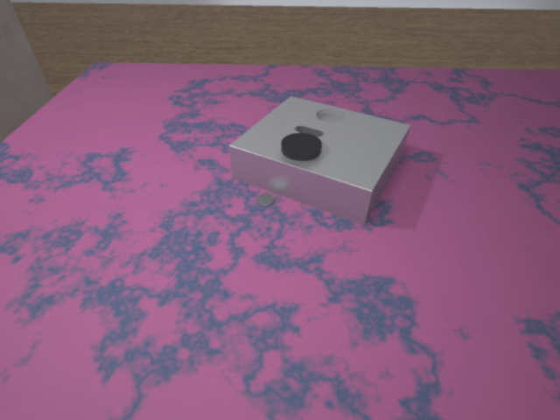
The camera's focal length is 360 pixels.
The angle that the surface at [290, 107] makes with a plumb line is 90°.
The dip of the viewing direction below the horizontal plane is 42°.
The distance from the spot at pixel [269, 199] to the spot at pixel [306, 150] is 0.070m.
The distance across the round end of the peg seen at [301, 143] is 0.046m.
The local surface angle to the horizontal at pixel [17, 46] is 90°.
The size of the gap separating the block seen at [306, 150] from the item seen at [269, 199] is 0.006m.
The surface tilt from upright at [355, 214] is 0°.
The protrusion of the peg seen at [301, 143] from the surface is 0.009m.
